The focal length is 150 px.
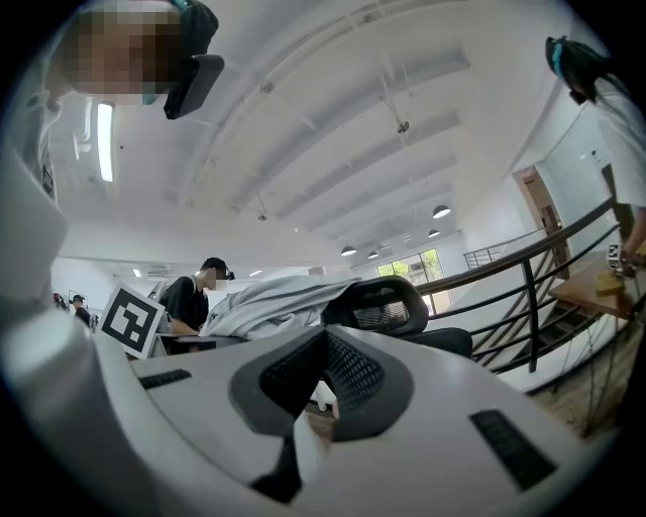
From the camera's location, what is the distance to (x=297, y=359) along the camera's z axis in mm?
75

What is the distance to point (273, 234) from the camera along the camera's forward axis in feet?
14.808

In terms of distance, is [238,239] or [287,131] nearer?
[287,131]

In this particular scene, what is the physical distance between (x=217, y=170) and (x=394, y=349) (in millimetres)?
3335

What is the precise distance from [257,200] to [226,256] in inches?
65.37

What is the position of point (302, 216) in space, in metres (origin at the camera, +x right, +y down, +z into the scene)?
(-0.671, -1.181, 4.604)

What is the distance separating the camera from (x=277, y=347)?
0.074 meters

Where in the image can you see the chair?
(399, 303)

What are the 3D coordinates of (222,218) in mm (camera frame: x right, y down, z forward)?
(-2636, -941, 3491)

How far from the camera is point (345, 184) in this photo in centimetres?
361.2

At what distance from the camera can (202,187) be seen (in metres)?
2.399

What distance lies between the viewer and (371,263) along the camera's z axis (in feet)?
21.573

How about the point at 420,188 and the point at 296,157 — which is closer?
the point at 296,157

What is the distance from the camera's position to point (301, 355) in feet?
0.254

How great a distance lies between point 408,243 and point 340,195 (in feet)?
12.415

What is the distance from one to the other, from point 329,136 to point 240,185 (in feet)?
6.622

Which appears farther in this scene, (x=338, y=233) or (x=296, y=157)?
(x=338, y=233)

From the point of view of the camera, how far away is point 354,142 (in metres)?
2.525
